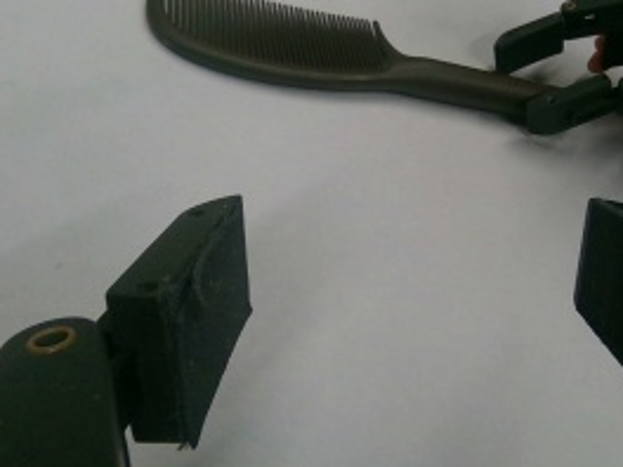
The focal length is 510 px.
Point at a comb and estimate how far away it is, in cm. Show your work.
Pixel: (267, 41)
Opposite edges: (146, 12), (528, 100)
Span in the image = √((528 − 146)² + (100 − 12)²) = 392 px
True span ≈ 18.2 cm
Distance = focal length × true span ÷ span in the image = 510 × 18.2 ÷ 392 = 23.7 cm
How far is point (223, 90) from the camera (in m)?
0.200
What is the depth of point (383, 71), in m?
0.236
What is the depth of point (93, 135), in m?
0.166
